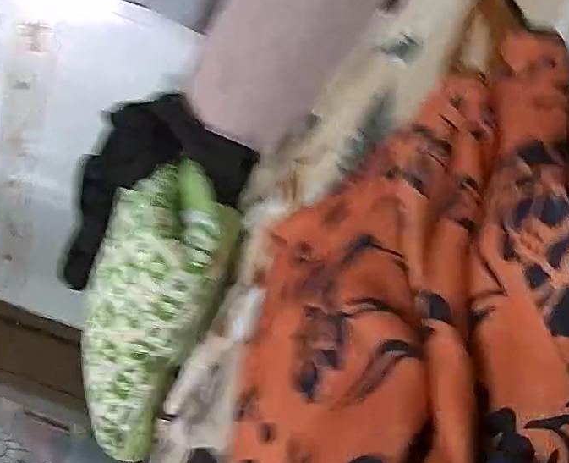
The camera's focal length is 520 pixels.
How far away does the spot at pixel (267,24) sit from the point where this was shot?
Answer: 593 mm
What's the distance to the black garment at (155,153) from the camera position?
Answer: 785 mm
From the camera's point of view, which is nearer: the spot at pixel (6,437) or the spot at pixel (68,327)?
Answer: the spot at pixel (6,437)
